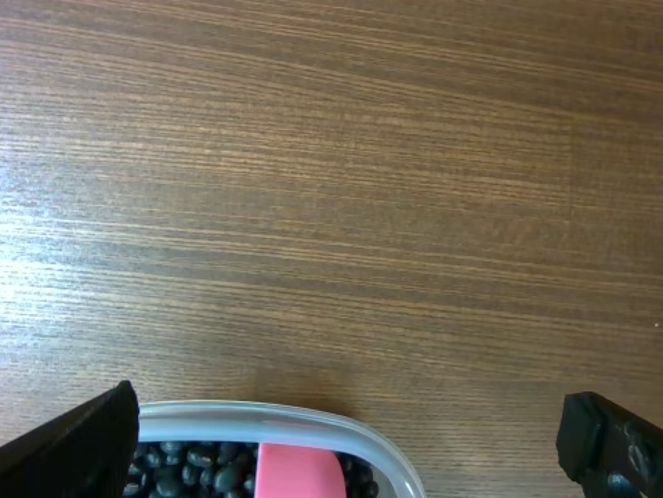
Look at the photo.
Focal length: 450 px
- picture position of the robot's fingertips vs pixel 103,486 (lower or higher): higher
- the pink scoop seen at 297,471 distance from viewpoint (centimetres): 17
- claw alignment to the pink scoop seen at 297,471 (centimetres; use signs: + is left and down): (2, 8)
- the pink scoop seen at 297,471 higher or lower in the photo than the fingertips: lower
